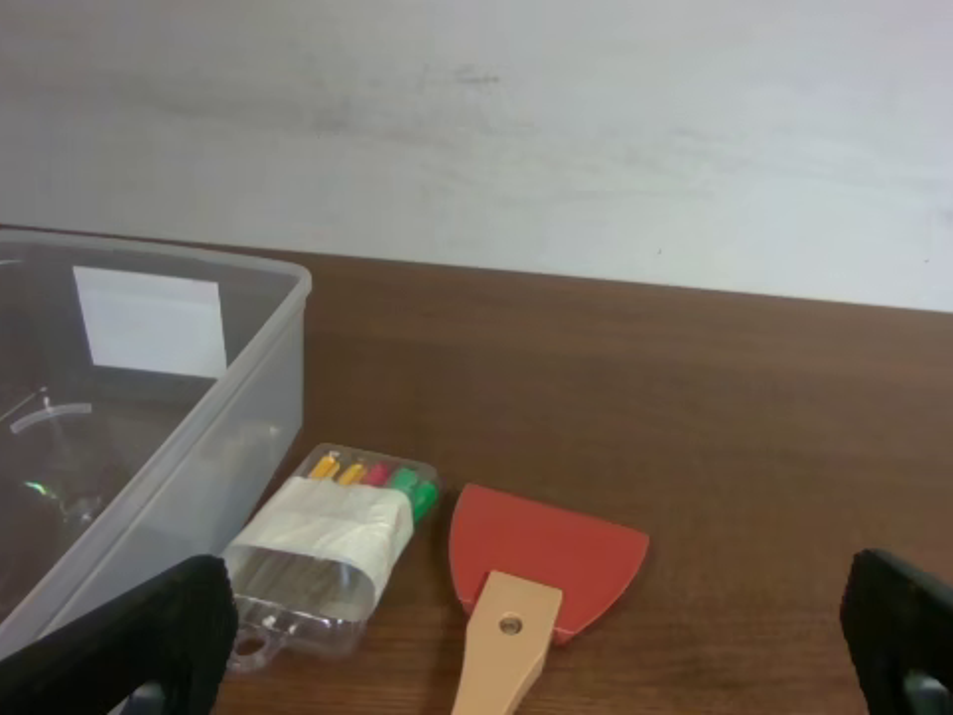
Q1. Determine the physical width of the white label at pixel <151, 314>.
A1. About 8.1 cm.

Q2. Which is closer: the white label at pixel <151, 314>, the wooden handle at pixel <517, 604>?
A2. The wooden handle.

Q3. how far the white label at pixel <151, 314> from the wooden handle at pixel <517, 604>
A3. About 26.4 cm.

